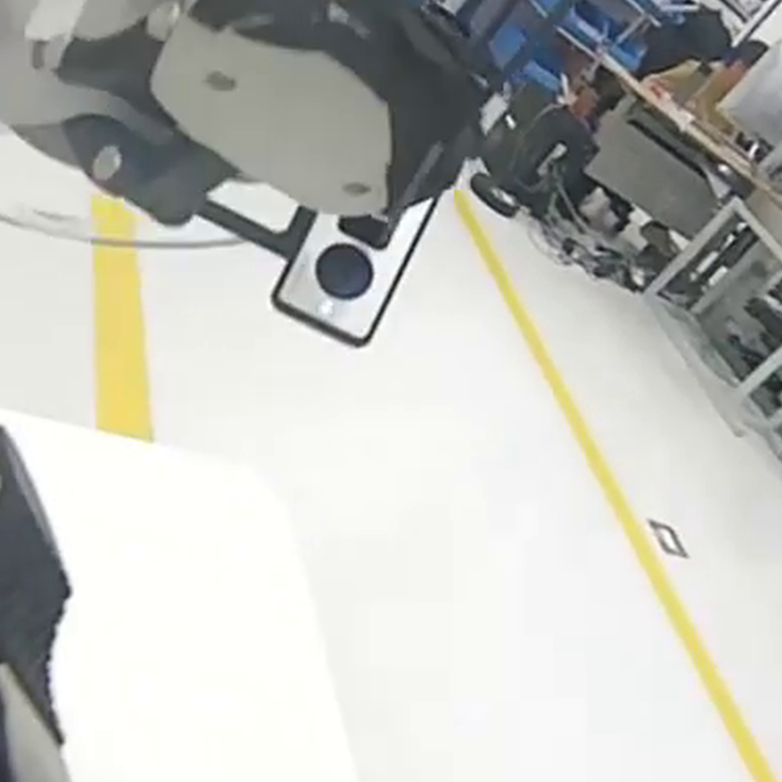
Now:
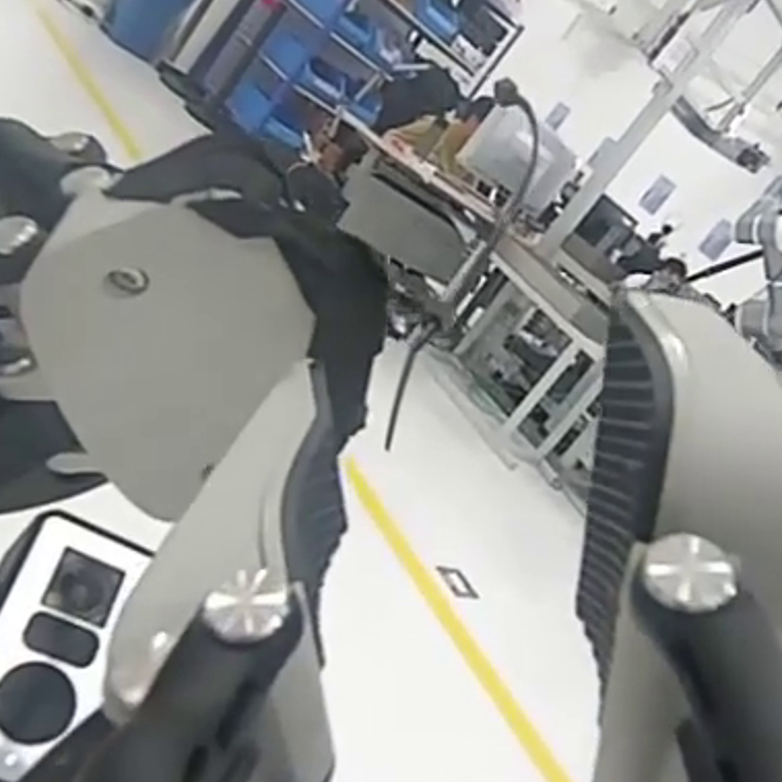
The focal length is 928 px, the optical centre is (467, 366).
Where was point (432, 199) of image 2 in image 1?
[687, 150]
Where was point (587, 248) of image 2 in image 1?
out of view
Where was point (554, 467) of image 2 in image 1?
out of view
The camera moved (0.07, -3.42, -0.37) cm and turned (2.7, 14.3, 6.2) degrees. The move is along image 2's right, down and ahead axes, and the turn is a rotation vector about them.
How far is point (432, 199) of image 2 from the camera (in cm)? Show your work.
In image 1: (687, 150)
Lens distortion: small
Corrected for the turn = (687, 150) rotated by (-2.7, -14.3, -6.2) degrees = (430, 191)
Parallax in y = 191 - 199 = -8 px, too small to triangulate
Depth by eye ≈ 429.9 cm
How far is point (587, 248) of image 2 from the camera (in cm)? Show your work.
In image 1: out of view, so can't triangulate
Depth by eye ≈ 464.3 cm
